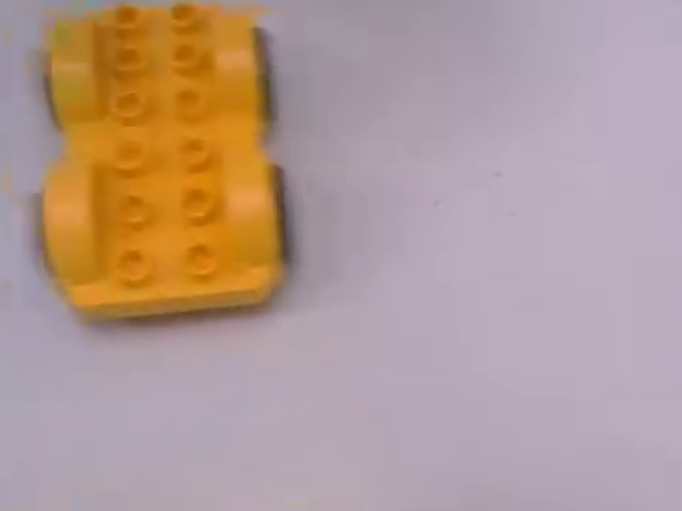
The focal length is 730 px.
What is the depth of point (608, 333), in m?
0.21
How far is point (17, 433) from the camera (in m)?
0.18
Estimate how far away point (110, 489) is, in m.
0.18
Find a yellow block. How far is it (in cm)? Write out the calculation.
Position in the image: (158, 197)
Endpoints: (53, 166), (262, 150)
Span in the image = sqrt((262 - 53)**2 + (166 - 150)**2) = 210 px
Real span ~ 5.2 cm
Distance from the camera = focal length * real span / span in the image = 730 * 5.2 / 210 = 18.1 cm
